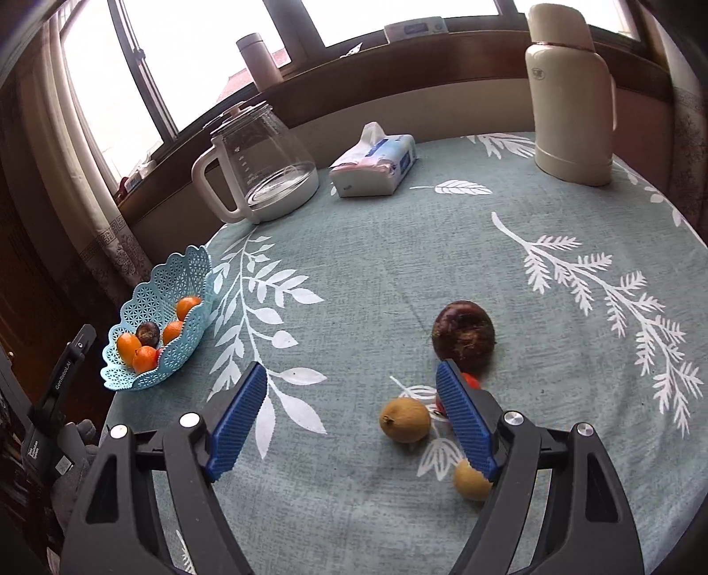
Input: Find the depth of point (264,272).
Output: It's 0.317 m away.
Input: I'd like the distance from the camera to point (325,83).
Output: Its depth is about 0.449 m.
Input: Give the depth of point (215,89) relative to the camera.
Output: Somewhere near 0.582 m.
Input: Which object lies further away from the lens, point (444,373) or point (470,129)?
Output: point (470,129)
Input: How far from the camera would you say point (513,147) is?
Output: Approximately 0.338 m.
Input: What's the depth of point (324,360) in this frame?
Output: 0.203 m from the camera.
